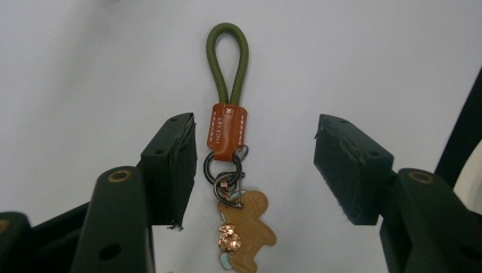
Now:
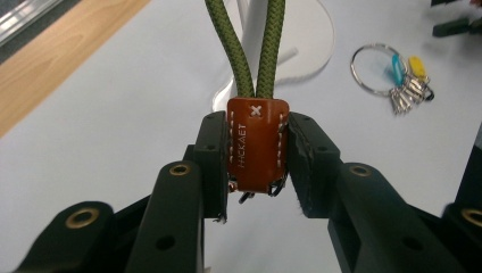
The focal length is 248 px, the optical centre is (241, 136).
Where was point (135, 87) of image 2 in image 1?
out of view
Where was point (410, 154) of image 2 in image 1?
[401, 26]
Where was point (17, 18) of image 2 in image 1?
out of view
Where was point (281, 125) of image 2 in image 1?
on the gripper
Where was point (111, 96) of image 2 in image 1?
out of view
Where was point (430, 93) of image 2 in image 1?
out of view
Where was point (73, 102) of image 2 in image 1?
out of view
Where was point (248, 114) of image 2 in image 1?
moved
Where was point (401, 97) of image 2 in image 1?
out of view
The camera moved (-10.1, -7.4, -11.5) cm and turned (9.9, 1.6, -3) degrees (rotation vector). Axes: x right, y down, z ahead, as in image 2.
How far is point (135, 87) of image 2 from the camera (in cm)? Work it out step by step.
Same point in image 1: out of view, so can't triangulate
Depth: about 31.2 cm
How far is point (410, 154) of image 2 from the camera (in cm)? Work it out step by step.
Same point in image 1: (401, 26)
Lens distortion: small
With the camera's turn undone = (401, 26) rotated by (-9.9, -1.6, 3) degrees = (387, 83)
Disparity in y = 83 - 154 = -71 px
Pixels from centre = 83 - 136 = -53 px
Depth = (focal length * move down - pixels from centre * move ahead) / disparity = (248 * (-7.4) - (-53) * (-11.5)) / (-71) = (-1835.2 - 609.5) / (-71) = -2444.7 / (-71) = 34.4 cm
